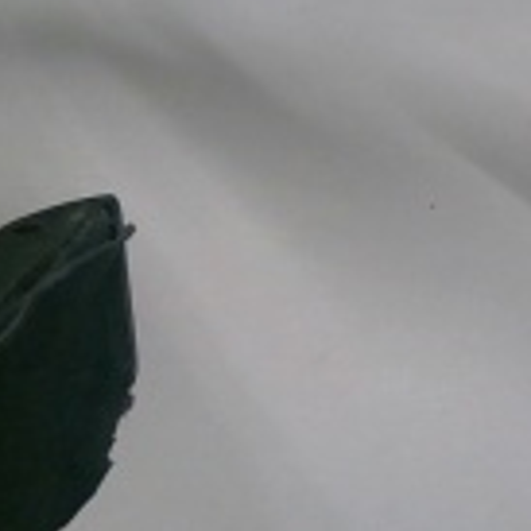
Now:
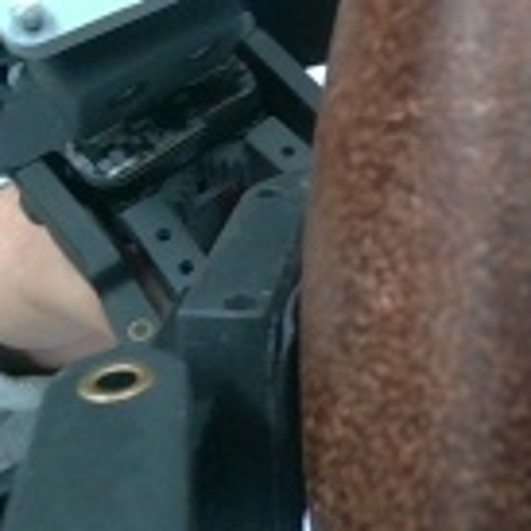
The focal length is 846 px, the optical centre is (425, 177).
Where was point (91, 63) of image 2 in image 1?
out of view
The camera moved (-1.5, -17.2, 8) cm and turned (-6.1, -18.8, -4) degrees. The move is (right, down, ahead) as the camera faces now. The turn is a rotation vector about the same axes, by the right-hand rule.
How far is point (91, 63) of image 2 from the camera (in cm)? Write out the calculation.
Same point in image 1: out of view, so can't triangulate
Estimated depth ≈ 16.8 cm
